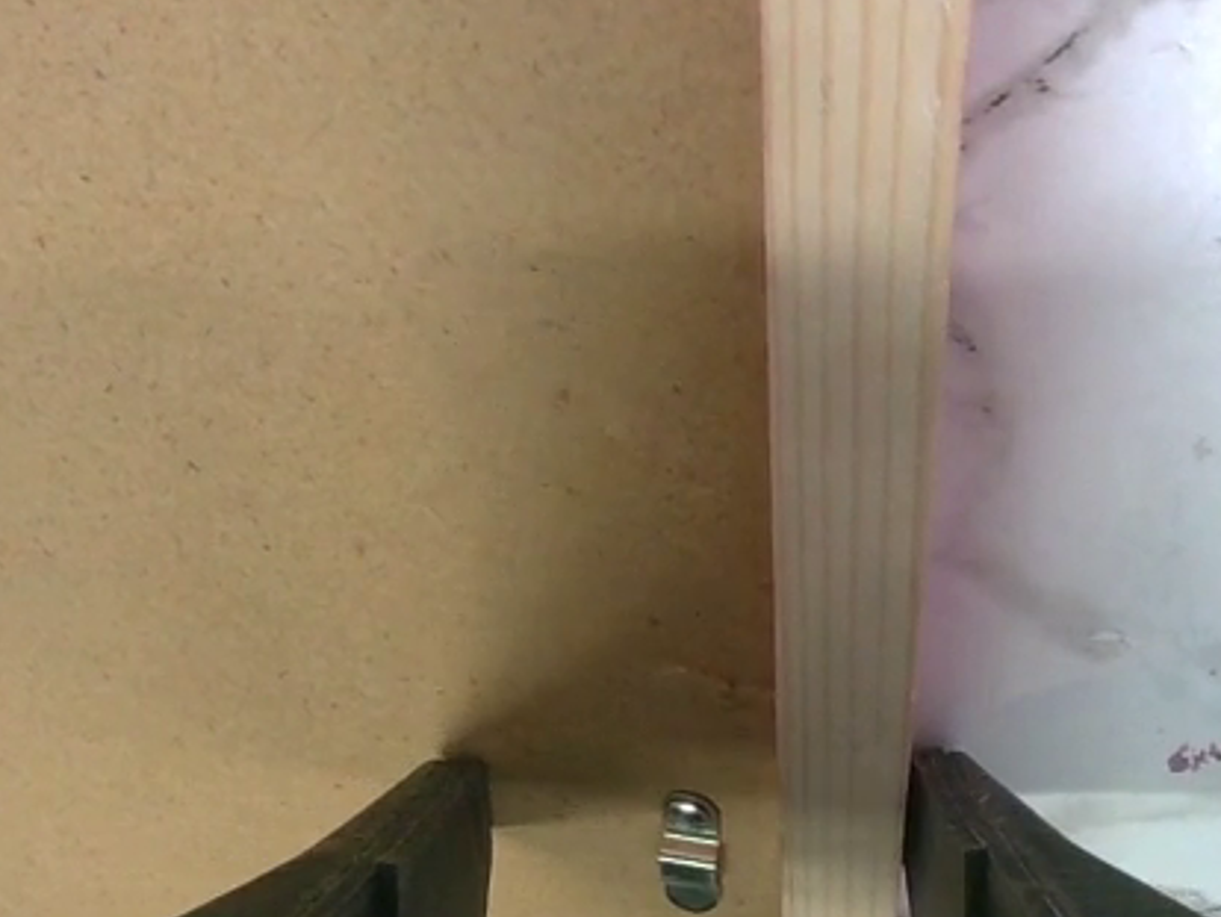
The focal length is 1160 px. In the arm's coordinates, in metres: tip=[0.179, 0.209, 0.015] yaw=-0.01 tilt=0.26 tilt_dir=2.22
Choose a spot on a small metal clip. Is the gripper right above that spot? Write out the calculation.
Small metal clip: at (691, 818)
Going straight down, the gripper lands at: (703, 776)
Error right in the picture ~ -0.002 m
Error up in the picture ~ -0.008 m
Picture right, in the arm's axes = (cos(yaw), sin(yaw)) = (cos(-0.01), sin(-0.01)) = (1.000, -0.010)
Picture up, in the arm's axes = (-sin(yaw), cos(yaw)) = (0.010, 1.000)
Move = error right * picture right + error up * picture up = -0.002 * (1.000, -0.010) + (-0.008) * (0.010, 1.000) = (-0.002, -0.008) m
New position = tip + move = (0.179, 0.209) + (-0.002, -0.008) = (0.177, 0.201) m
Length of the move = sqrt((-0.002)**2 + (-0.008)**2) = 0.008 m
Lined up (within 0.02 m)? 0.008 < 0.02, so yes
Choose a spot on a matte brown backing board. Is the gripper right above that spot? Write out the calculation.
Matte brown backing board: at (284, 302)
Going straight down, the gripper lands at: (703, 776)
Error right in the picture ~ -0.042 m
Error up in the picture ~ 0.062 m
Picture right, in the arm's axes = (cos(yaw), sin(yaw)) = (cos(-0.01), sin(-0.01)) = (1.000, -0.010)
Picture up, in the arm's axes = (-sin(yaw), cos(yaw)) = (0.010, 1.000)
Move = error right * picture right + error up * picture up = -0.042 * (1.000, -0.010) + 0.062 * (0.010, 1.000) = (-0.041, 0.062) m
New position = tip + move = (0.179, 0.209) + (-0.041, 0.062) = (0.138, 0.271) m
Length of the move = sqrt((-0.041)**2 + 0.062**2) = 0.074 m
Lined up (within 0.02 m)? 0.074 >= 0.02, so no
